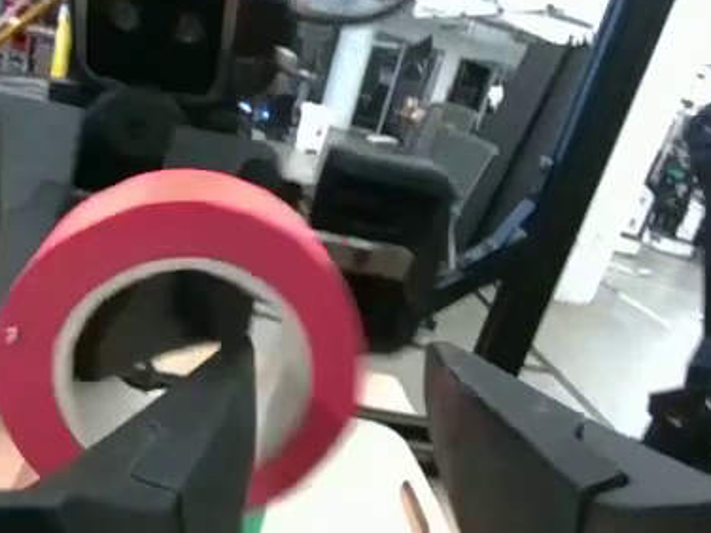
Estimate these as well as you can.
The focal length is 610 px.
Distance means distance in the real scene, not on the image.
As the crow flies, point (110,63) to point (488,516) is 14.9 cm.
Relative to the camera, point (93,174) sits at a depth of 16.5 cm.
How much farther point (415,78) is than point (110,63) from the camera: 452.3 cm.
The photo places point (488,516) at a depth of 8.3 cm.
